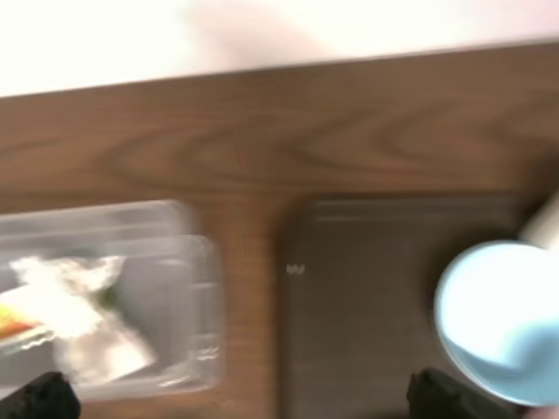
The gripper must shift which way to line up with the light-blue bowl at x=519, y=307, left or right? Right
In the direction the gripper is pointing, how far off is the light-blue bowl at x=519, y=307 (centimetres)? 22.1 cm
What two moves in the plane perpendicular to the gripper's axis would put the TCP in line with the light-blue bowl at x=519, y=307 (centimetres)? Right 23.1 cm / down 13.1 cm
